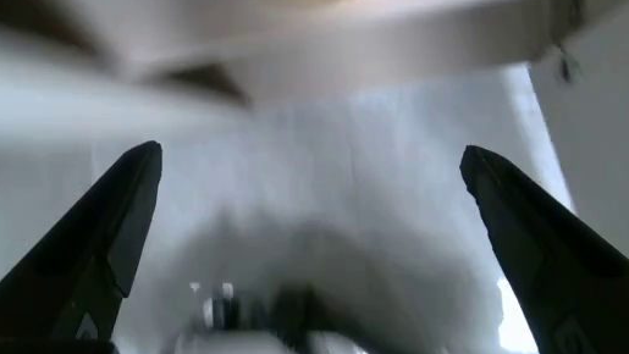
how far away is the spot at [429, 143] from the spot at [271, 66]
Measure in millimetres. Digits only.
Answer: 304
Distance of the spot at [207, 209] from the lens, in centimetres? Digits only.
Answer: 81.5
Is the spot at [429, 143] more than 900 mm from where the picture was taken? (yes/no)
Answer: no
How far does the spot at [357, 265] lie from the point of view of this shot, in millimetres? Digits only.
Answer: 757
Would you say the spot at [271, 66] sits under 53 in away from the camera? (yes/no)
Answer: yes
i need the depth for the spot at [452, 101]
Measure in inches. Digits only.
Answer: 27.4
